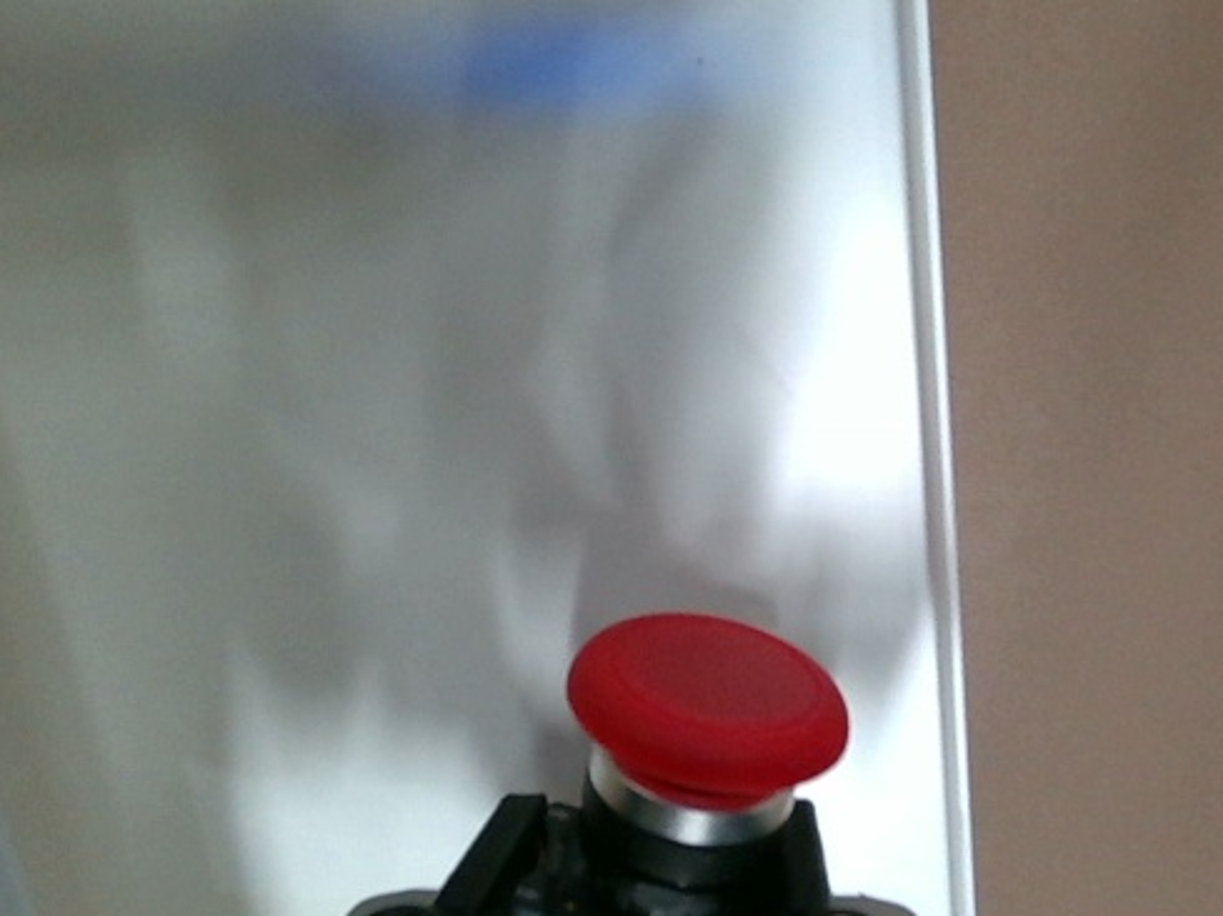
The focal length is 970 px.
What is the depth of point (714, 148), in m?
0.164
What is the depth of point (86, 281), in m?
0.162
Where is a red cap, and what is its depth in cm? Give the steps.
Pixel: (709, 712)
Endpoints: (574, 668), (837, 755)
Apparent span = √((837 − 574)² + (755 − 668)²) = 277 px
Physical span ≈ 3.8 cm
Depth = focal length × physical span / apparent span = 970 × 3.8 / 277 = 13.3 cm
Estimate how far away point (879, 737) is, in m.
0.205
